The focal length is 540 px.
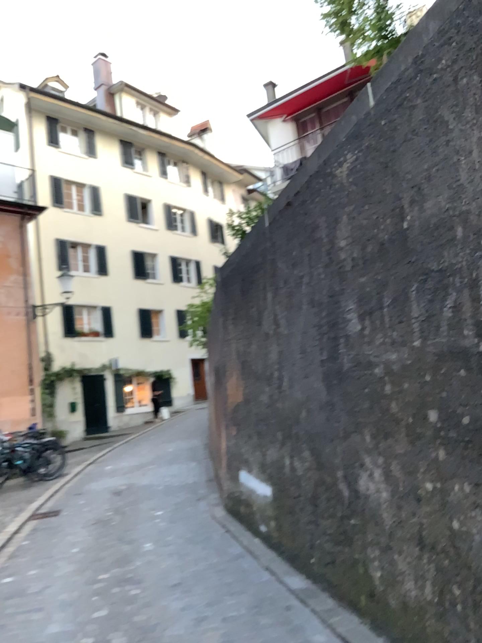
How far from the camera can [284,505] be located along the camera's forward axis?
4.14m

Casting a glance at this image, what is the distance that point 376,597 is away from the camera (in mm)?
2826

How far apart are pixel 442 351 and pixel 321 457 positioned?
1404 mm

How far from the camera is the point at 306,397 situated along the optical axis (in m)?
3.76

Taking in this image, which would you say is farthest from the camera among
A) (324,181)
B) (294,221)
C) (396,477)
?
(294,221)

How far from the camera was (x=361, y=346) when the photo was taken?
308 cm

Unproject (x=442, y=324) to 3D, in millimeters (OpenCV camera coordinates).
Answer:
(898, 42, 2400)

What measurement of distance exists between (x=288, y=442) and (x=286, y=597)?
1035mm

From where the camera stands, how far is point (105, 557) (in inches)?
187

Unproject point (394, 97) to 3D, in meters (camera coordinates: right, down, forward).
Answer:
(0.80, -1.12, 2.81)

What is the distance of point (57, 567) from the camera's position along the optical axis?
15.2ft

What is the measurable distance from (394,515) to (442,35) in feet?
7.46

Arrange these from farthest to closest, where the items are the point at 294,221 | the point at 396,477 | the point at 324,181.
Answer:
the point at 294,221, the point at 324,181, the point at 396,477

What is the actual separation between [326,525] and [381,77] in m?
2.67

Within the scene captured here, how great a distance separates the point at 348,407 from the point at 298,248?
1.32m

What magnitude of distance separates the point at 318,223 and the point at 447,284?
1.44 metres

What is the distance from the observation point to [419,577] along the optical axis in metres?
2.48

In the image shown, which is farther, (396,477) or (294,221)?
(294,221)

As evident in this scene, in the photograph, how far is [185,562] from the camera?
4441 millimetres

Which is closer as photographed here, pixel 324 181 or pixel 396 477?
pixel 396 477

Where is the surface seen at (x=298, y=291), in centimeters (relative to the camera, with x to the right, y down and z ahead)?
(43, -17, 394)

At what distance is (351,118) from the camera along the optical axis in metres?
3.24

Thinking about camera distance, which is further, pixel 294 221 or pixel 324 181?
pixel 294 221
